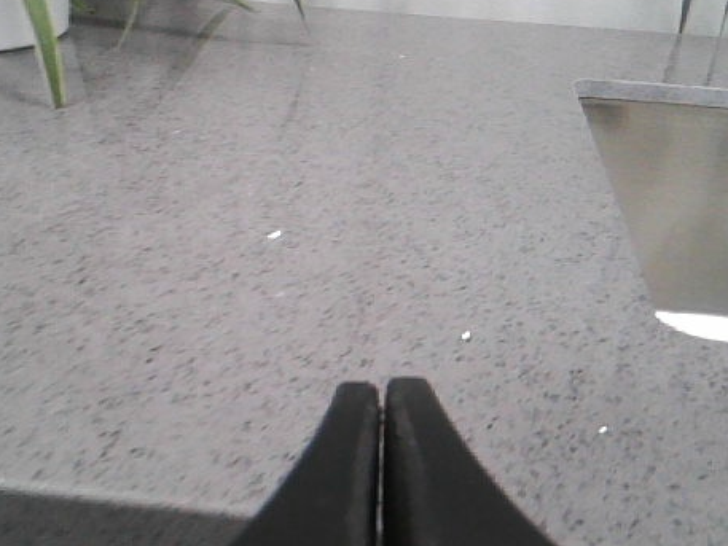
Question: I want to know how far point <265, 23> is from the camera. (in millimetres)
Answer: 714mm

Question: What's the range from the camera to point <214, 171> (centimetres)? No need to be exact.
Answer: 43cm

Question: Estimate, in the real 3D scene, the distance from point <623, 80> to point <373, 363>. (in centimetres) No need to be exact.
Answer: 43cm

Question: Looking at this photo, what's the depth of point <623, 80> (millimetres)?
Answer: 616mm

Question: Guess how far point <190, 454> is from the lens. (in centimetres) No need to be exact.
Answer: 25cm

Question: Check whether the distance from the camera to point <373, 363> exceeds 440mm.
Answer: No

